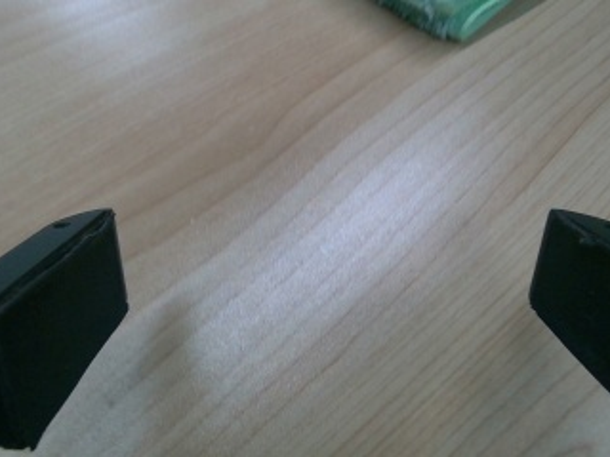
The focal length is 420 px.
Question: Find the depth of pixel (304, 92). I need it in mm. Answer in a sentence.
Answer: It's roughly 151 mm from the lens.

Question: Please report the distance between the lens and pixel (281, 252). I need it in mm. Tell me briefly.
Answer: Somewhere near 123 mm.

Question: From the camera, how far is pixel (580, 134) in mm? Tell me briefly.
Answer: Somewhere near 145 mm.

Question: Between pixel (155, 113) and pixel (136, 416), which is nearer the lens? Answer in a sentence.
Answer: Pretty sure it's pixel (136, 416).

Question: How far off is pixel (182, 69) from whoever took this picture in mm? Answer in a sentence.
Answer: It's about 156 mm away.

